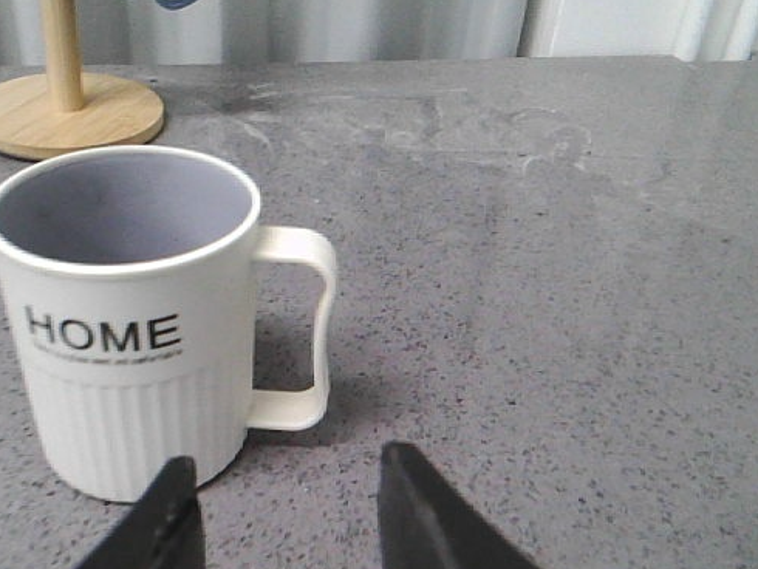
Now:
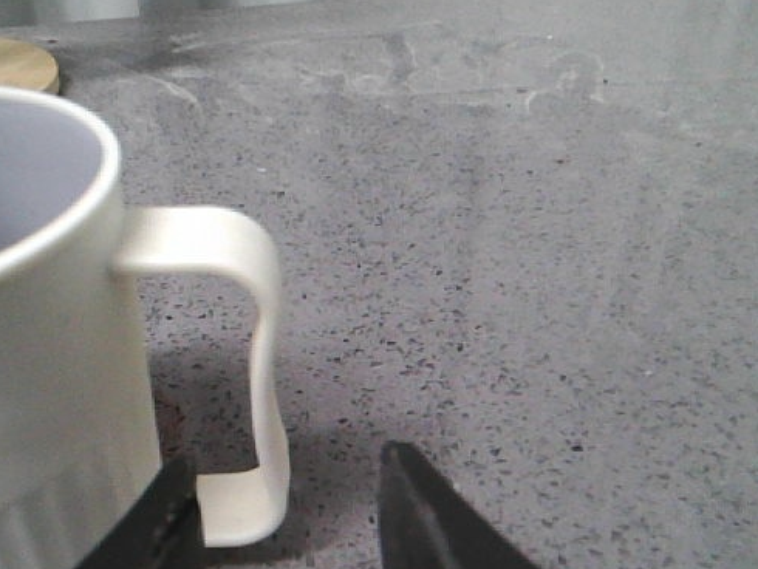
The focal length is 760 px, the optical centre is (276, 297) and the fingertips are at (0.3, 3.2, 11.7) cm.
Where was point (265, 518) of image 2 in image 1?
[310, 417]
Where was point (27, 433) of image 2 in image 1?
[198, 341]
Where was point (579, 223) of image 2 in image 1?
[544, 260]
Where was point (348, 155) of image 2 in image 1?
[382, 195]
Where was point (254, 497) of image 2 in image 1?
[304, 405]
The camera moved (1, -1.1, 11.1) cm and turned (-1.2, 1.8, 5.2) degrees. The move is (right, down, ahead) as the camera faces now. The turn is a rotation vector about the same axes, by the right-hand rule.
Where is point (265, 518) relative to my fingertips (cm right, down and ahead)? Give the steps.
In image 1: (310, 417)
Lens distortion: small
Corrected for the turn = (310, 417) rotated by (1.2, -1.8, -5.2) degrees = (296, 398)
Parallax in y = 398 - 518 = -120 px
Pixels from centre = 398 - 297 = 101 px
Depth = (focal length * move down - pixels from centre * move ahead) / parallax = (760 * (-1.1) - 101 * 11.1) / (-120) = (-836 - 1121.1) / (-120) = -1957.1 / (-120) = 16.3 cm
Right of the camera = (x - centre x) * depth / focal length = (265 - 276) * 16.3 / 760 = -0.2 cm
Down from the camera = (y - centre y) * depth / focal length = (518 - 297) * 16.3 / 760 = 4.7 cm
From the fingertips = (right, down, depth) - fingertips = (-0.2, 4.7, 16.3) - (0.3, 3.2, 11.7) = (-0.5, 1.5, 4.6) cm
Would the fingertips close on that exact spot? no
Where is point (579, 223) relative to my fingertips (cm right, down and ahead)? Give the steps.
In image 1: (544, 260)
Lens distortion: small
Corrected for the turn = (544, 260) rotated by (1.2, -1.8, -5.2) degrees = (513, 222)
Parallax in x = 513 - 579 = -66 px
Pixels from centre = 513 - 276 = 237 px
Depth = (focal length * move right - pixels from centre * move ahead) / parallax = (760 * 1 - 237 * 11.1) / (-66) = (760 - 2630.7) / (-66) = -1870.7 / (-66) = 28.3 cm
Right of the camera = (x - centre x) * depth / focal length = (579 - 276) * 28.3 / 760 = 11.3 cm
Down from the camera = (y - centre y) * depth / focal length = (223 - 297) * 28.3 / 760 = -2.8 cm
From the fingertips = (right, down, depth) - fingertips = (11.3, -2.8, 28.3) - (0.3, 3.2, 11.7) = (11.0, -6.0, 16.6) cm
Would the fingertips close on that exact spot? no
